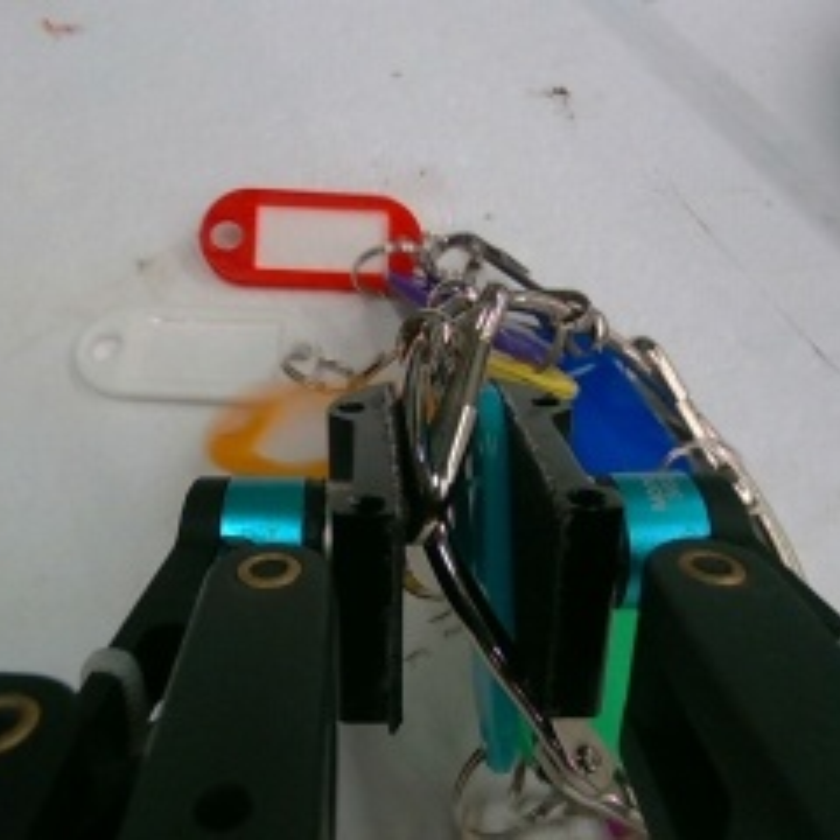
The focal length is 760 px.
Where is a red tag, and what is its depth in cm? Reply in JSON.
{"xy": [285, 236], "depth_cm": 16.7}
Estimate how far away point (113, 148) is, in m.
0.182
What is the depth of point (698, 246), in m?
0.175
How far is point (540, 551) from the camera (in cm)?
8.1
